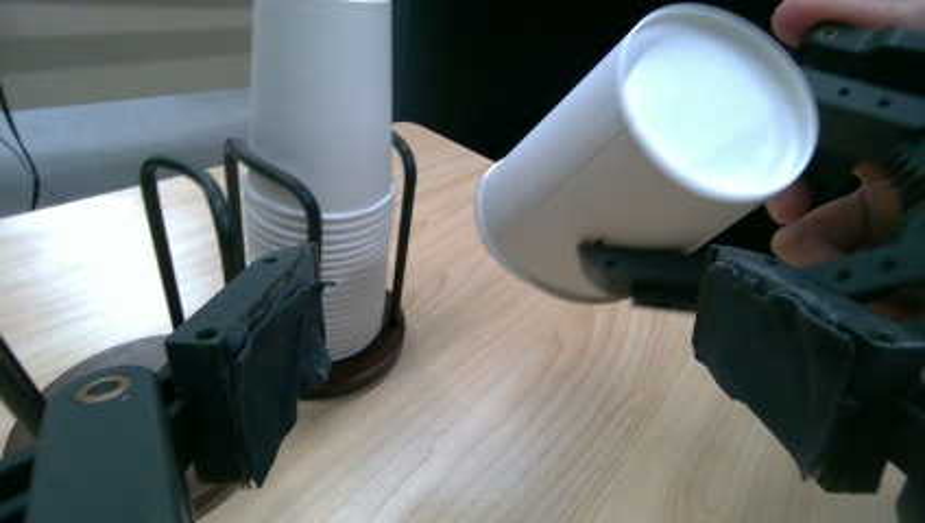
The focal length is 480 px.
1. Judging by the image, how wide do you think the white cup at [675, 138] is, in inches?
2.3 inches.
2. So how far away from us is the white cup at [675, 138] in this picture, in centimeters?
12.3 centimeters.
